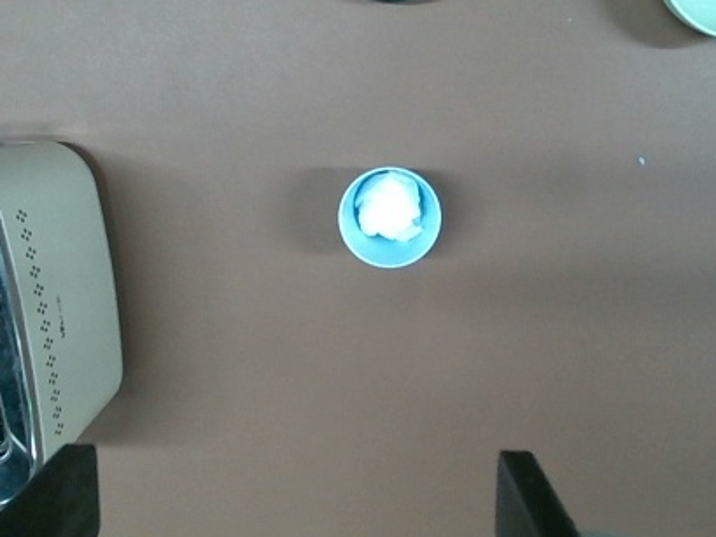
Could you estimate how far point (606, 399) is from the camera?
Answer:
0.631m.
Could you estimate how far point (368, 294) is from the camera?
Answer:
0.614m.
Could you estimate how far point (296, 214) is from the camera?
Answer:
0.598m.
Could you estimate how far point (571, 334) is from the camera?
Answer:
0.617m.
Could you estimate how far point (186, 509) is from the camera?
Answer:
0.675m.
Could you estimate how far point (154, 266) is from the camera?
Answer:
0.613m.
